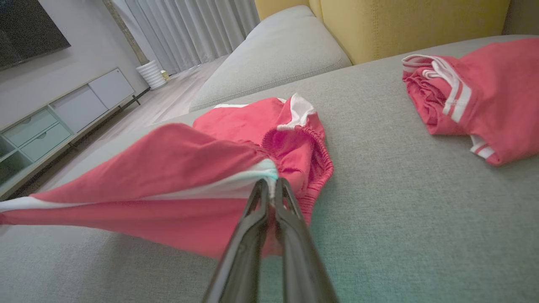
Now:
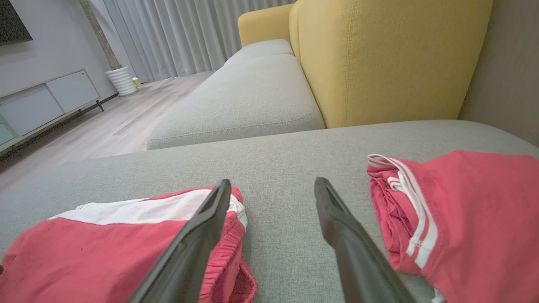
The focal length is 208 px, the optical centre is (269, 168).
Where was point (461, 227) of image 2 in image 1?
[495, 86]
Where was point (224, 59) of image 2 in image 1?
[243, 37]
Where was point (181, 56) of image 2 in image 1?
[202, 42]
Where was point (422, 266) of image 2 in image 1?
[458, 119]
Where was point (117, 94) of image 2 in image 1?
[149, 88]
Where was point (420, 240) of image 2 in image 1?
[455, 100]
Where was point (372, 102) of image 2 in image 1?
[403, 33]
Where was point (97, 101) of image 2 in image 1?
[133, 96]
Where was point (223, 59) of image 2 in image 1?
[242, 38]
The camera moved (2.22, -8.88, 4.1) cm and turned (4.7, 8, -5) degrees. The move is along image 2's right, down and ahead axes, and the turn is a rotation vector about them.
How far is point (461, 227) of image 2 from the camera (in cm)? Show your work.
Same point in image 1: (495, 86)
Lens distortion: too large to triangulate
Depth by eye: about 16.2 cm
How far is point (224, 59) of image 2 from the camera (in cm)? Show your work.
Same point in image 1: (243, 37)
Lens distortion: small
Corrected for the turn = (243, 37) rotated by (-4.7, -8, 5) degrees = (225, 54)
Parallax in y = 54 - 59 = -5 px, too small to triangulate
Depth by eye: about 344.8 cm
